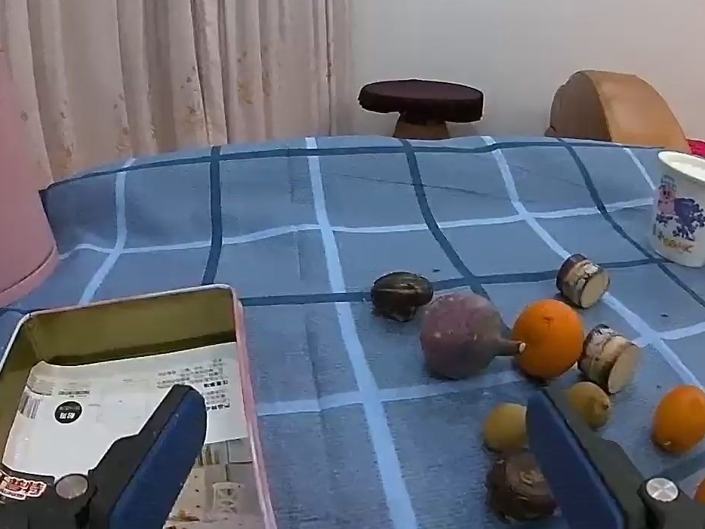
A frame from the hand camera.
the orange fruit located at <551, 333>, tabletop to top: 0.04 meters
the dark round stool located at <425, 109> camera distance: 2.08 meters
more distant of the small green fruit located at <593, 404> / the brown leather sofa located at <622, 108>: the brown leather sofa
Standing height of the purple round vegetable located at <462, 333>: 0.05 meters
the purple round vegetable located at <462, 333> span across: 0.05 meters
